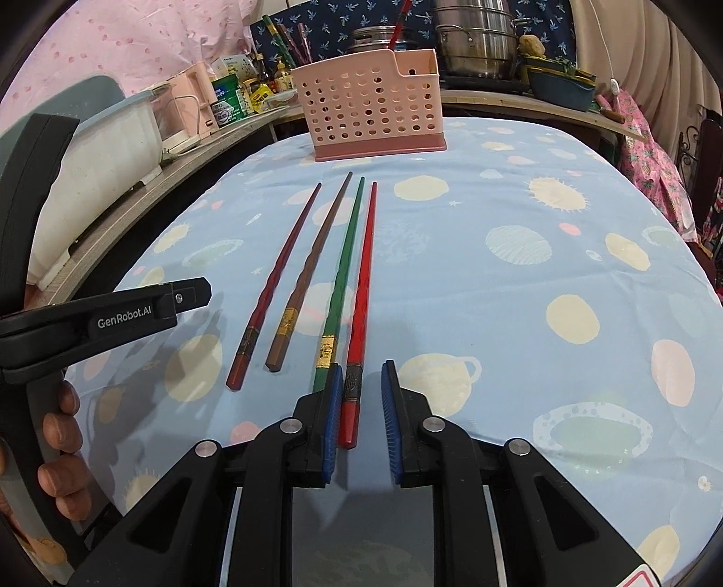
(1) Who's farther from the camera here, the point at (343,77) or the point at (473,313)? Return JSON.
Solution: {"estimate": "point at (343,77)"}
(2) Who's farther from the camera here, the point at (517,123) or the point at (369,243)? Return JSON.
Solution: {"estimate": "point at (517,123)"}
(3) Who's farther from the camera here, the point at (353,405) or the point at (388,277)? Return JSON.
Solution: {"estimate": "point at (388,277)"}
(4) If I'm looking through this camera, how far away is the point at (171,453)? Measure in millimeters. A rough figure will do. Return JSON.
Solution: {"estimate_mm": 114}
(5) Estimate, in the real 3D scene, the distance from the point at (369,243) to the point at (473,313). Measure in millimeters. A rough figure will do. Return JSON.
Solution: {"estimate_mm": 92}
